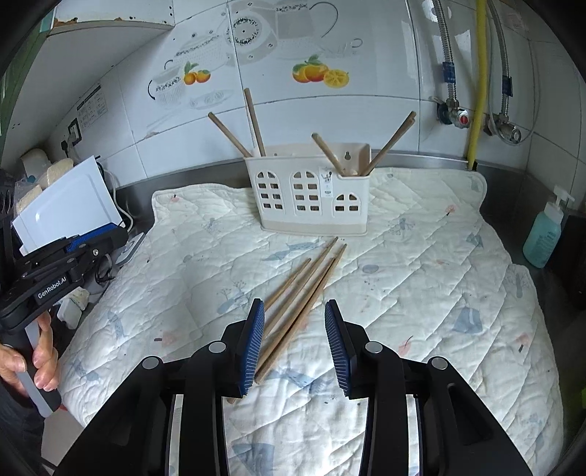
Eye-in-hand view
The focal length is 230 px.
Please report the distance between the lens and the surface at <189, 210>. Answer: approximately 19.5 inches
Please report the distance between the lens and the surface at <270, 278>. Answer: approximately 12.6 inches
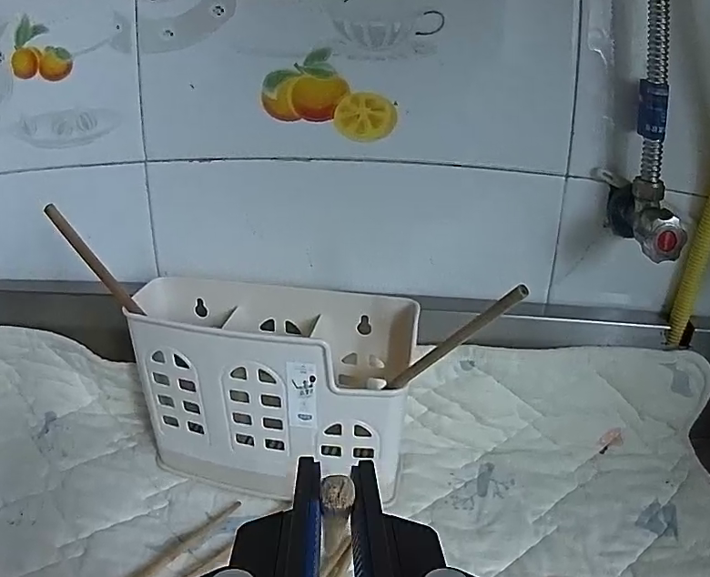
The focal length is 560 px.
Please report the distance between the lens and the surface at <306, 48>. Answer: approximately 15.0 inches
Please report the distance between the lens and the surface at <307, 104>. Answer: approximately 15.7 inches
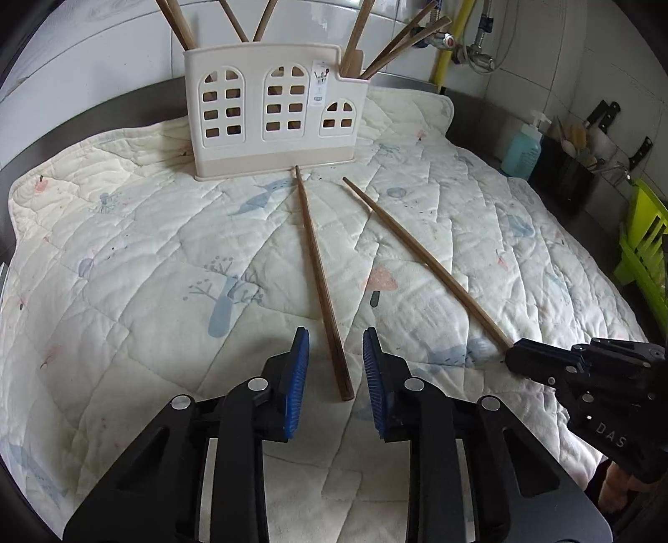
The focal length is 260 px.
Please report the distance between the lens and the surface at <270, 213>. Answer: approximately 8.1 inches
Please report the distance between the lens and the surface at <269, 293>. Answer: approximately 6.0 inches
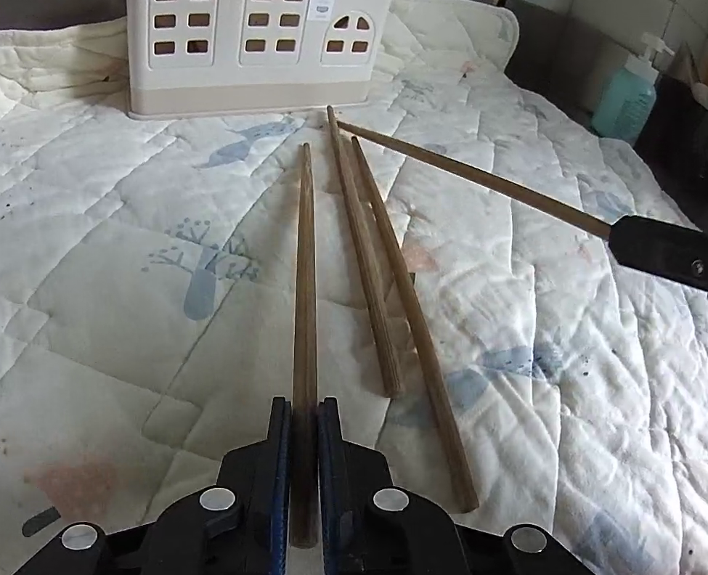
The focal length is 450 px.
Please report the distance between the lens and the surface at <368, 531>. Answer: approximately 2.9 inches
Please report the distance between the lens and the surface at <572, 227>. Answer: approximately 11.1 inches
